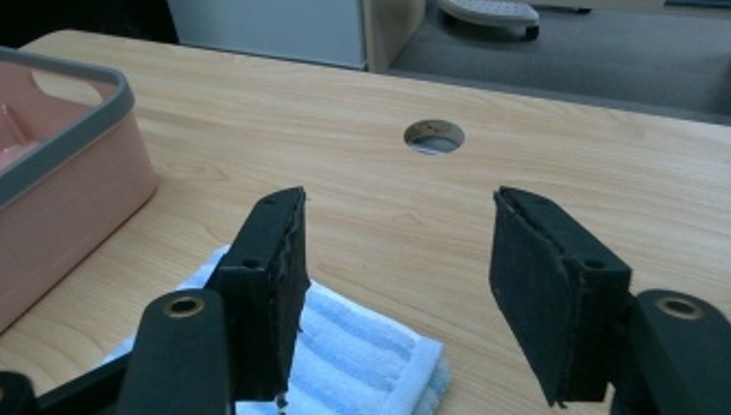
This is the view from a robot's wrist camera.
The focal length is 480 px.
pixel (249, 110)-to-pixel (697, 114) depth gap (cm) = 92.6
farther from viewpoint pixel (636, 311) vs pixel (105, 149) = pixel (105, 149)
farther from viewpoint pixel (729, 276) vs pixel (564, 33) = pixel (564, 33)
